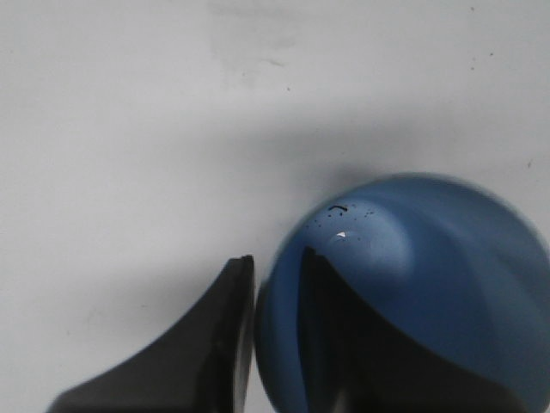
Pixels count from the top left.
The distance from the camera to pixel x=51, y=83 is 17.9 cm.
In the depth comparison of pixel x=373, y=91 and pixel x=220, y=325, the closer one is pixel x=220, y=325.
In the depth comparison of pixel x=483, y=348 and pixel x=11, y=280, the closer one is pixel x=483, y=348.
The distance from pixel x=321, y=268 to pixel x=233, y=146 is 8.5 cm.
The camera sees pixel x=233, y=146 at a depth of 18.1 cm.
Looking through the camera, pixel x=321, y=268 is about 11.2 cm away.
